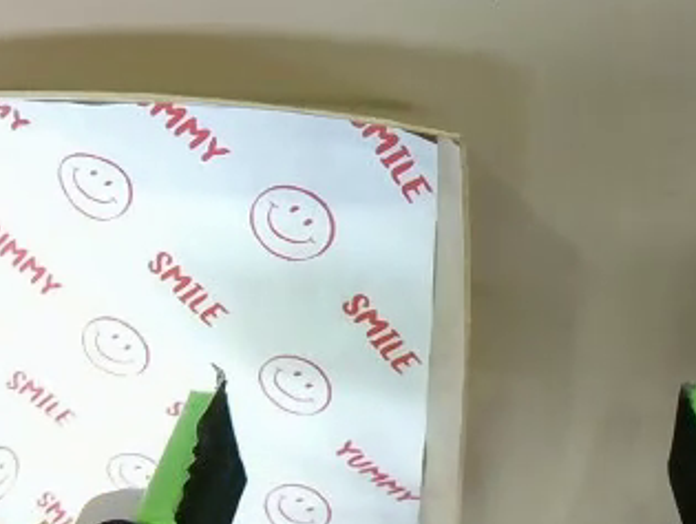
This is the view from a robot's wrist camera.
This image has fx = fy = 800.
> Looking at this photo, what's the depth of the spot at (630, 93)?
The depth is 5.4 inches.
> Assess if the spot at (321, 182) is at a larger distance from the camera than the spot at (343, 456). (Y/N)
N
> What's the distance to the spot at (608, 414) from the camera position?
Somewhere near 6.9 inches.
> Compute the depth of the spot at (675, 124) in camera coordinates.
5.4 inches.
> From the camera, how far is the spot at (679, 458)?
Maybe 5.0 inches.
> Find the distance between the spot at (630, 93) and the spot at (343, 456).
I get 4.2 inches.
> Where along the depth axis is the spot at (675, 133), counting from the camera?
About 5.4 inches.
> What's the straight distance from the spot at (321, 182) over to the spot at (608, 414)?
Straight line: 3.3 inches.
